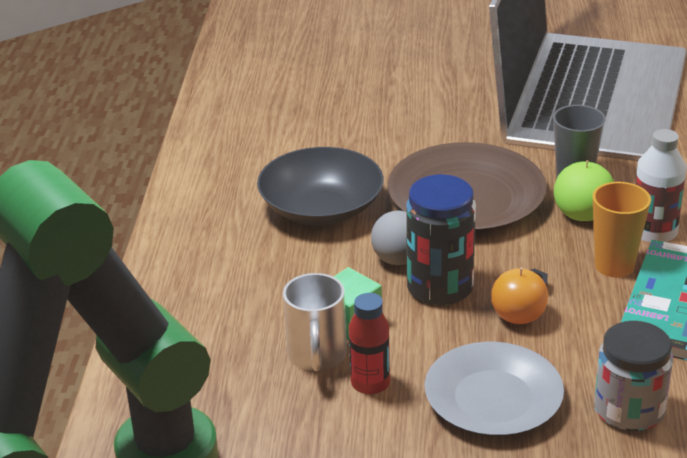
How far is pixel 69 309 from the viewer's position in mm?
3015

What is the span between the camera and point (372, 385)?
1.479 metres

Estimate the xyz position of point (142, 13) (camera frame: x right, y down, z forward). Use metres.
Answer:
(-0.623, -0.670, 4.219)

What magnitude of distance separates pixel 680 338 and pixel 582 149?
0.334 meters

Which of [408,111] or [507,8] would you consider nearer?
[507,8]

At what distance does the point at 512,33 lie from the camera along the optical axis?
189.6 centimetres

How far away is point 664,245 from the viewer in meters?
1.666

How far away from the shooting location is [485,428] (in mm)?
1417

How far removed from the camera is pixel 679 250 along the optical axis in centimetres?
165.7

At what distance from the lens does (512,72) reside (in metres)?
1.903

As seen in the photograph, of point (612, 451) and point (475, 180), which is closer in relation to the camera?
point (612, 451)

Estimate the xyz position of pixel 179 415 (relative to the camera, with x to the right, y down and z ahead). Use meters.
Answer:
(-0.163, 0.185, 1.348)

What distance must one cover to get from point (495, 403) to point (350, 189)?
447 mm

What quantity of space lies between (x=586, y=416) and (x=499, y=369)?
11.3 centimetres

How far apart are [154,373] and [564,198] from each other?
65.0cm

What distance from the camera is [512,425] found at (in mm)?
1423

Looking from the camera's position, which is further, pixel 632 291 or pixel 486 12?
pixel 486 12
